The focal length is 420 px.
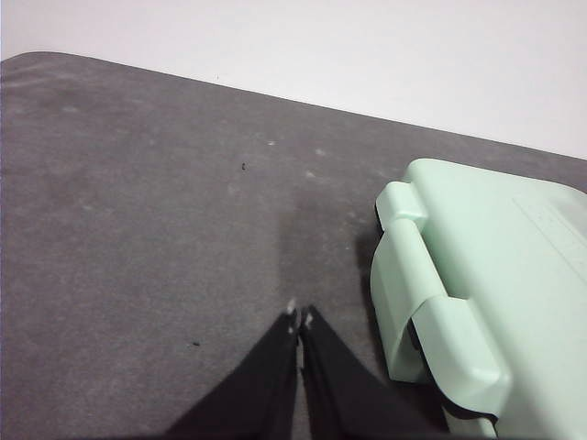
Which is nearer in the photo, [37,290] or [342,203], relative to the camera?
[37,290]

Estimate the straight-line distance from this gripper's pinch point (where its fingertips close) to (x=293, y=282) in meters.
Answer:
0.194

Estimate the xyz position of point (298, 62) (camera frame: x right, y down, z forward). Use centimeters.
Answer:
(-0.3, -25.2, 66.7)

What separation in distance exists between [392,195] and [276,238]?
0.356 feet

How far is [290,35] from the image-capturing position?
0.644 meters

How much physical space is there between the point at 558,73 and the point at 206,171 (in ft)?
1.995

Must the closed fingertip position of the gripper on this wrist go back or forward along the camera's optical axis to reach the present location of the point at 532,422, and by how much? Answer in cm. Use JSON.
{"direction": "forward", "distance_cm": 3.8}

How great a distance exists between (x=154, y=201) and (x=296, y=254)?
134 mm

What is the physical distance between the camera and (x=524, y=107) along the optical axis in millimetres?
715

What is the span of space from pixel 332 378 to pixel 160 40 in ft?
2.224

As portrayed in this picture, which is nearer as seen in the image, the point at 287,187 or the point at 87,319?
the point at 87,319

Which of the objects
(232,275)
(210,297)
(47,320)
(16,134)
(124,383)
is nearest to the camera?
(124,383)

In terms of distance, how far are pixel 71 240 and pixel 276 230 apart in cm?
15.8

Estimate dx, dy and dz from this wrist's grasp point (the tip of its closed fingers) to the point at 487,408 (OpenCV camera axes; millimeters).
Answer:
(79, 50, 55)

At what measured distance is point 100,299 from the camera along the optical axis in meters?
0.264

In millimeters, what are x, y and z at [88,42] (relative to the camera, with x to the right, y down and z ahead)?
(-324, -273, 640)

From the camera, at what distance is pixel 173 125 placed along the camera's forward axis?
20.00 inches

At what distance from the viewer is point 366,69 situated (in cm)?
67.4

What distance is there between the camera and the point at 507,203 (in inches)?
11.95

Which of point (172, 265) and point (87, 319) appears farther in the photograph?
point (172, 265)

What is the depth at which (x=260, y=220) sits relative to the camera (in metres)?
0.377

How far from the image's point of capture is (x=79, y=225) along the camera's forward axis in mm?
316

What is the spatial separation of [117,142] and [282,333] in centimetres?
40.1

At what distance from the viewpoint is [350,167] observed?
0.517 meters

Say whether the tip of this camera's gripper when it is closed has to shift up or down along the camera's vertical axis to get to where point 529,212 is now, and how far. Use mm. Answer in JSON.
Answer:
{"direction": "up", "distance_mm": 36}

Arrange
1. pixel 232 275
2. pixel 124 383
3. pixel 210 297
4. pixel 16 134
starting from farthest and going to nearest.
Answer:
pixel 16 134 → pixel 232 275 → pixel 210 297 → pixel 124 383

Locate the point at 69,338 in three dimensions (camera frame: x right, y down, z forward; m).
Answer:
(-0.130, 0.067, 0.236)
